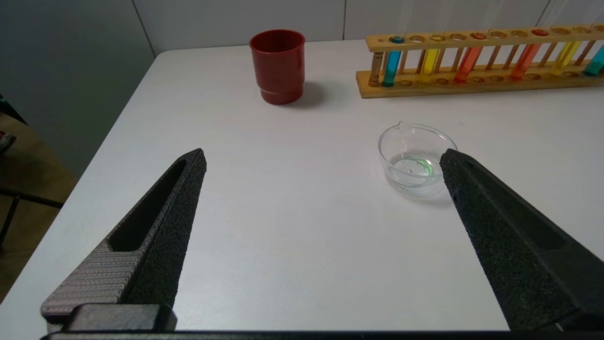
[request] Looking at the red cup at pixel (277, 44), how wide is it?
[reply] 7.3cm
